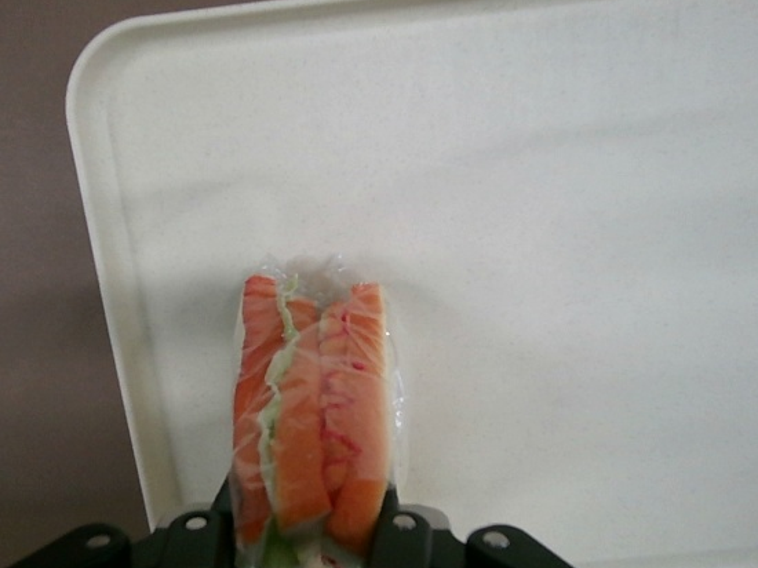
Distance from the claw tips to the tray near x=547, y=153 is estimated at 152 millimetres.
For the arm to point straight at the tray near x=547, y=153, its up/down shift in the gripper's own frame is 105 millimetres up.
